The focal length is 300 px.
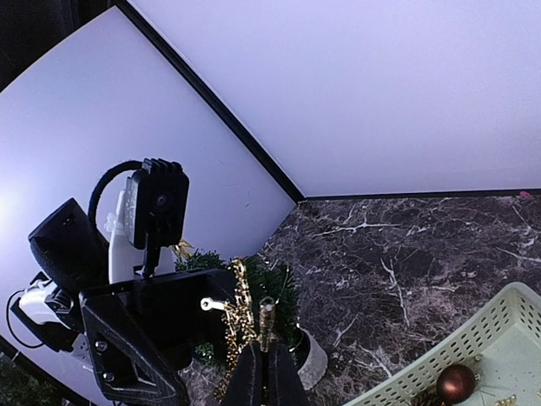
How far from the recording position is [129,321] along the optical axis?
14.5cm

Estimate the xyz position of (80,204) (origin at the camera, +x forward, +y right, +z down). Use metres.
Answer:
(0.719, -0.533, 0.004)

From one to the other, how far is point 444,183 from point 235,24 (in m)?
0.583

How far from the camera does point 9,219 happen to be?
60.8 centimetres

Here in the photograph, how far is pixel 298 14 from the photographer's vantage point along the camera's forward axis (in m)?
0.487

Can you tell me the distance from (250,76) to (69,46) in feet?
1.935

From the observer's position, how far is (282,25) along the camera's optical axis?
0.532 meters

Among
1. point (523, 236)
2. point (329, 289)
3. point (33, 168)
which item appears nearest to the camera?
point (523, 236)

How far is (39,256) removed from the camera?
193 millimetres

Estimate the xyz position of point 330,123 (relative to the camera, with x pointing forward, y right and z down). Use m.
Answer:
(0.669, 0.140, -0.186)

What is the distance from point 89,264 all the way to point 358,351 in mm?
405

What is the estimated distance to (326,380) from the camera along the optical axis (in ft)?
1.369

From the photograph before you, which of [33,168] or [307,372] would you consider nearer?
[307,372]

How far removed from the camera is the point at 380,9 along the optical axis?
38.1 centimetres

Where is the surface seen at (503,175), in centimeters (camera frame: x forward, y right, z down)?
(43.2, 42.9, -5.2)

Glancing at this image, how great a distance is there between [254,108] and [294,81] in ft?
0.707

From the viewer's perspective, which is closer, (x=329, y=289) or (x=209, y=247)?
(x=329, y=289)

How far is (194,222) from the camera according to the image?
0.884 metres

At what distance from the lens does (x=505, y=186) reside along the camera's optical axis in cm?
44.2

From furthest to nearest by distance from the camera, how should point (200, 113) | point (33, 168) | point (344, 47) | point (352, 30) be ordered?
point (200, 113) → point (33, 168) → point (344, 47) → point (352, 30)

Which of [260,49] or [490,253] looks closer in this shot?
[490,253]

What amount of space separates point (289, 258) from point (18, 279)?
0.785 m

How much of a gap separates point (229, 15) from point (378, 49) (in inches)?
14.13
